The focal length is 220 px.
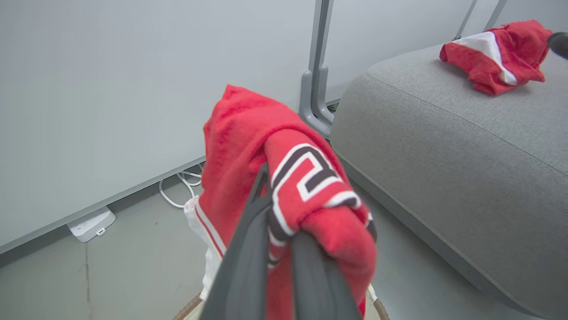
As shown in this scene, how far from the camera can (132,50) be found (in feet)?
1.299

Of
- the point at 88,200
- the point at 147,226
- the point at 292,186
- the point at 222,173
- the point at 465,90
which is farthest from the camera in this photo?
the point at 147,226

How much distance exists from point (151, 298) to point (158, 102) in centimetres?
41.8

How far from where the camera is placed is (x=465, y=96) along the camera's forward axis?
0.366 meters

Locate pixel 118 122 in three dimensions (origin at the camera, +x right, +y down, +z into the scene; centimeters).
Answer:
(-34.5, -6.6, 44.9)

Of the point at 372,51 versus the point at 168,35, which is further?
the point at 372,51

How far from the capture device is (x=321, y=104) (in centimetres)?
83.2

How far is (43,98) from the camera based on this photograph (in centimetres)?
35.3

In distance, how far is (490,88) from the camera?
0.352 meters

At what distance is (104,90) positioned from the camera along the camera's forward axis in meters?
0.402

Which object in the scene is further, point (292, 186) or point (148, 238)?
point (148, 238)

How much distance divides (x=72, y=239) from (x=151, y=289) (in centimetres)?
27.3

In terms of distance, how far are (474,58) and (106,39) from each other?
644 millimetres

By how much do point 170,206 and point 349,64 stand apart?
0.777 meters

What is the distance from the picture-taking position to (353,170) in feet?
1.898

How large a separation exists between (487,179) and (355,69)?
656mm

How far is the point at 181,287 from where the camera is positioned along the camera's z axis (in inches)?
18.08

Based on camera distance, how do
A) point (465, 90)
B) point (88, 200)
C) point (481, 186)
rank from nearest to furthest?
point (481, 186) < point (465, 90) < point (88, 200)

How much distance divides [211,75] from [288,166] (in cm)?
50.8

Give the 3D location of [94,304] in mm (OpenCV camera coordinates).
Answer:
(-392, 315, 428)

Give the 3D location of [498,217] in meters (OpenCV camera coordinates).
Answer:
(0.331, 0.098, 0.319)

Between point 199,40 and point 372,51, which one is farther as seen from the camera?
point 372,51

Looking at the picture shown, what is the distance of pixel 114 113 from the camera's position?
435mm
